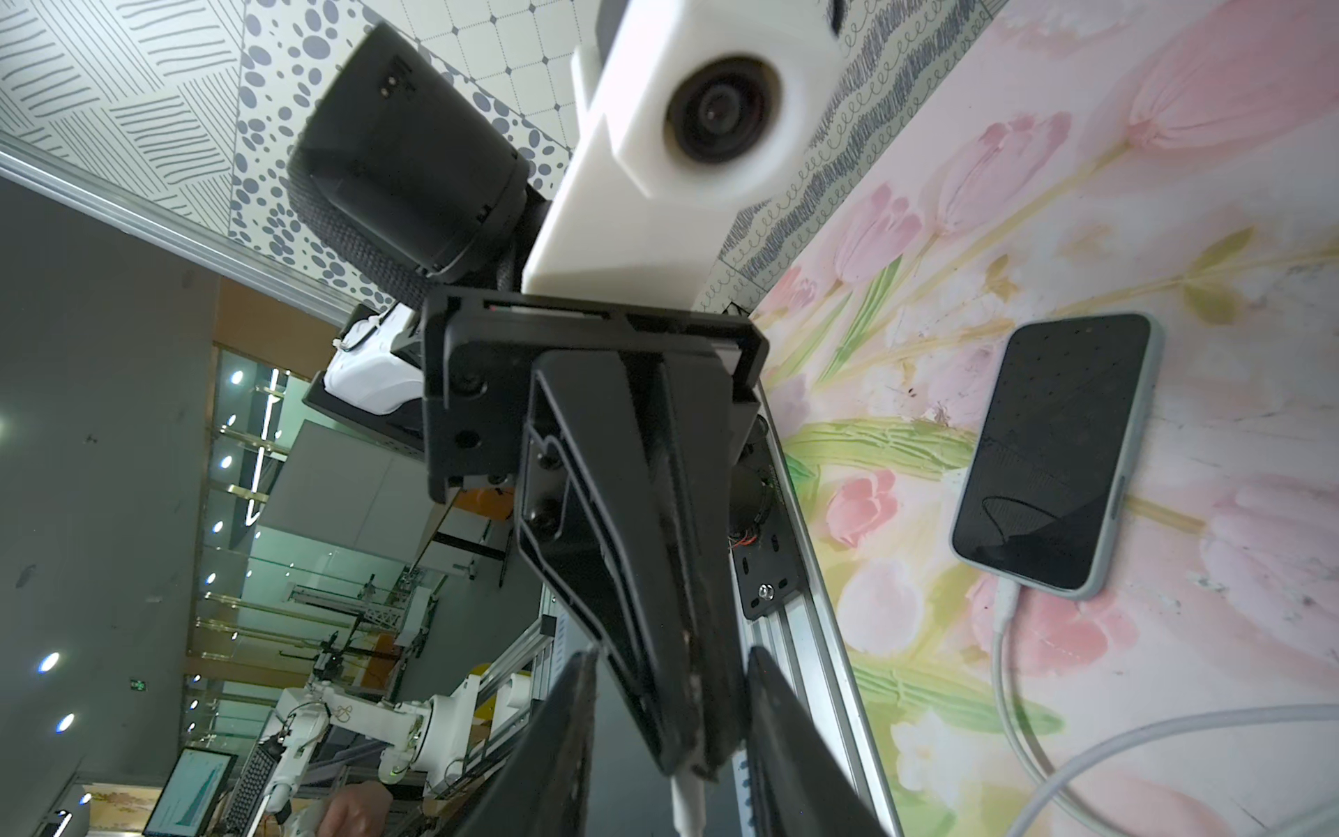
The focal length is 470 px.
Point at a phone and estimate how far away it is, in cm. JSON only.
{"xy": [1057, 446], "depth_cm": 26.3}
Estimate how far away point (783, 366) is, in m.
0.53
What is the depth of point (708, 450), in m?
0.11
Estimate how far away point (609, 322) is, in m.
0.13
